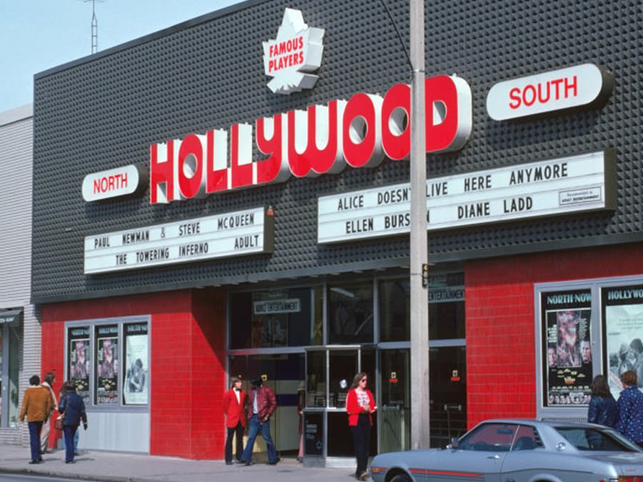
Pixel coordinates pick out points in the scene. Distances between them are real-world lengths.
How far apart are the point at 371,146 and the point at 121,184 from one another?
29.0 feet

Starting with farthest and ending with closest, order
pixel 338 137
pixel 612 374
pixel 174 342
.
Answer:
pixel 174 342, pixel 338 137, pixel 612 374

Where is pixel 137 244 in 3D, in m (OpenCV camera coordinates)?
(-4.37, 0.08, 29.51)

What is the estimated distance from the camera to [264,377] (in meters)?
27.4

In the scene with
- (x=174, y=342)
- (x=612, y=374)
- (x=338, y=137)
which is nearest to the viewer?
(x=612, y=374)

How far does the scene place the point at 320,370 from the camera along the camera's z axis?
25178mm

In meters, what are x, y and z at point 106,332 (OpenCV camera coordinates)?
(-5.33, 2.27, 30.88)

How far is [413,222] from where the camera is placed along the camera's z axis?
17.8 m

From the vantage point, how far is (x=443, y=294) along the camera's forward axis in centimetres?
2252

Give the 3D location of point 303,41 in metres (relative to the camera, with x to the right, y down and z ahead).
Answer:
(-0.36, -4.04, 24.83)

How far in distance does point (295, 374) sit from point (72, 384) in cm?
494

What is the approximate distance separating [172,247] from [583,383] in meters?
12.1

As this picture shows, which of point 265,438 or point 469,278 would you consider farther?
point 265,438

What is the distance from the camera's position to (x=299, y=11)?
83.4ft

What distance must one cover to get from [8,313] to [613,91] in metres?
20.7

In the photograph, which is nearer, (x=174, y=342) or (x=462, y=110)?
(x=462, y=110)

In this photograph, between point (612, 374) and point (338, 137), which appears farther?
point (338, 137)

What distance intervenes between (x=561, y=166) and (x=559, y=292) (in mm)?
2038

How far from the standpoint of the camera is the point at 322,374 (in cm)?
2507

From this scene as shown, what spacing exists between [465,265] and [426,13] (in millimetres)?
4806

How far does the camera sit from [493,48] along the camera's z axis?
831 inches

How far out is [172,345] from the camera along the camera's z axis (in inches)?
1118

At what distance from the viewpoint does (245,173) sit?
26.1 meters
